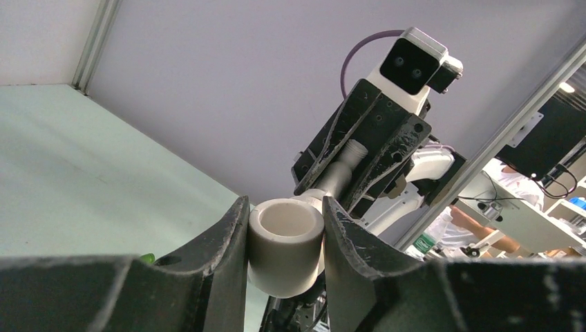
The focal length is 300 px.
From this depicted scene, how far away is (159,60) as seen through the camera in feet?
2.663

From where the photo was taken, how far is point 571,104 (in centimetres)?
82.8

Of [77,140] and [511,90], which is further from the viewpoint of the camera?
[511,90]

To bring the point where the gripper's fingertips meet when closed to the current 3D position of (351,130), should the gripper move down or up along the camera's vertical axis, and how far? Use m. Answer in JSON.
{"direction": "up", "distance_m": 0.047}

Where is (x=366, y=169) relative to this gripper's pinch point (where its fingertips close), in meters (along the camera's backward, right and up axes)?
(-0.071, 0.055, 0.016)

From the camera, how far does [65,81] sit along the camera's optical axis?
80.2cm

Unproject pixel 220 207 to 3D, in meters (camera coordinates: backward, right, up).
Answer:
(-0.718, -0.180, -0.099)

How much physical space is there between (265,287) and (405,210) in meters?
0.500

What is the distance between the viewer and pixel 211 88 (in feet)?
2.685

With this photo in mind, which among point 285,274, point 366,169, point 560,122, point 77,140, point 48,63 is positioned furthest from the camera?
point 560,122

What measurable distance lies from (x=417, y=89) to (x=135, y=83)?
2.698ft

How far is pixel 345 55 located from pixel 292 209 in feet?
2.294

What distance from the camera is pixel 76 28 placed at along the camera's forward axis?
737 millimetres

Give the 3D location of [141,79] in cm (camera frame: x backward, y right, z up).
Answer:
(-83.2, -43.4, 24.5)

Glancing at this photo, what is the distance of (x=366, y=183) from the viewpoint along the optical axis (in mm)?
211

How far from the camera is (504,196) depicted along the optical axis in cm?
91.5

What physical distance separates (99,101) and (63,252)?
0.605 metres

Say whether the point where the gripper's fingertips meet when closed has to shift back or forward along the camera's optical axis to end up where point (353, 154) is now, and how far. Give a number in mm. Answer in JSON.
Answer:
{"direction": "forward", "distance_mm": 93}

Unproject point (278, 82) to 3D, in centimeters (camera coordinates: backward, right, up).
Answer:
(-79.3, -4.4, 22.4)

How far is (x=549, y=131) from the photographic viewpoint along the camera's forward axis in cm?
82.3

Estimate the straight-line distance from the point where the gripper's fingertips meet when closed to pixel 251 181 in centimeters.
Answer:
74.5

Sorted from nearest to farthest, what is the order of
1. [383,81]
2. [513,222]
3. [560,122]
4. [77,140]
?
[383,81] < [77,140] < [560,122] < [513,222]

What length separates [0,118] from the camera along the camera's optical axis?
0.548m

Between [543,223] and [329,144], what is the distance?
1.018 metres

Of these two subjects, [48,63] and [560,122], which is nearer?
[48,63]

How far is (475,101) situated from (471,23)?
0.610 feet
